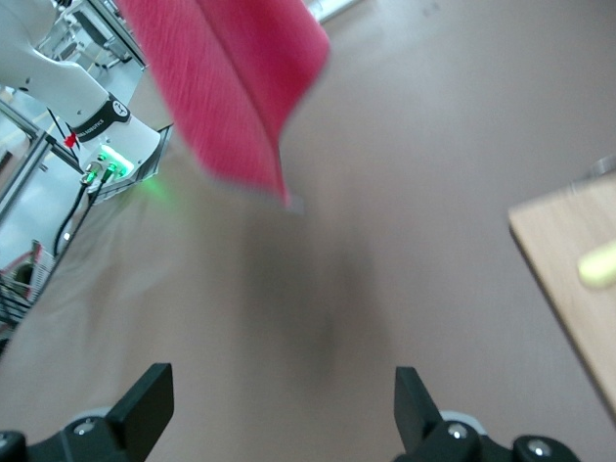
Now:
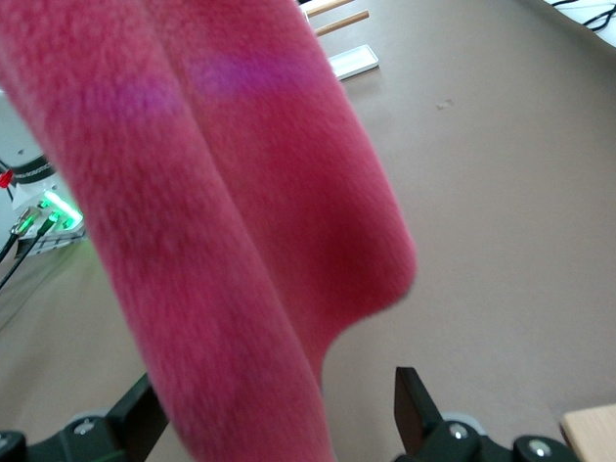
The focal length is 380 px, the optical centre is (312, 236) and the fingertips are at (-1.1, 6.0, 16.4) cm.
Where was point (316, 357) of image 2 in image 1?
[274, 135]
